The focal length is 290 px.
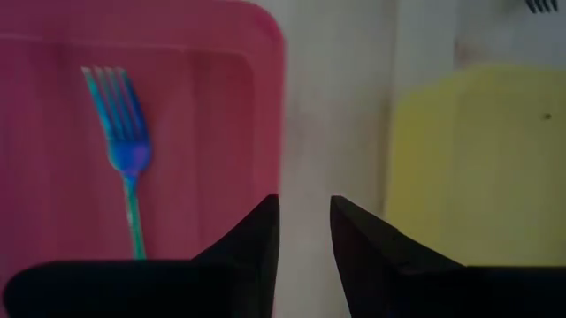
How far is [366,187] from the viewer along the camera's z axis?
220mm

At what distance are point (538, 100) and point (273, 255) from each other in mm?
262

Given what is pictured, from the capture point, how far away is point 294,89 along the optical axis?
199mm

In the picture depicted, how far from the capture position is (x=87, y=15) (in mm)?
172

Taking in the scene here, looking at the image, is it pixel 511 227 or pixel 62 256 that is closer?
pixel 62 256

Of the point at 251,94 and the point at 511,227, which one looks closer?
the point at 251,94

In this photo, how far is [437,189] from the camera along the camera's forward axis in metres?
0.227

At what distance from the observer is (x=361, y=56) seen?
201 millimetres

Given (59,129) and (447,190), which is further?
(447,190)

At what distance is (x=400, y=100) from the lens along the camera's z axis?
8.28 inches

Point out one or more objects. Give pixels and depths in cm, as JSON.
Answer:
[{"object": "blue fork", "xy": [125, 163], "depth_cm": 18.6}]

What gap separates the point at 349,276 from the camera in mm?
84

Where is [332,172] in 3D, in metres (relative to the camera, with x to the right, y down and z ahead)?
(0.035, 0.008, 0.213)

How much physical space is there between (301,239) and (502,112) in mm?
188

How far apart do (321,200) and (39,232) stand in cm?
19.5

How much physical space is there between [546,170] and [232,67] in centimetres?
27.0

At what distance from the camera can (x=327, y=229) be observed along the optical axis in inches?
8.71

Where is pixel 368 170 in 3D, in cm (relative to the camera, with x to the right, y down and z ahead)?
(6.3, 0.6, 21.7)
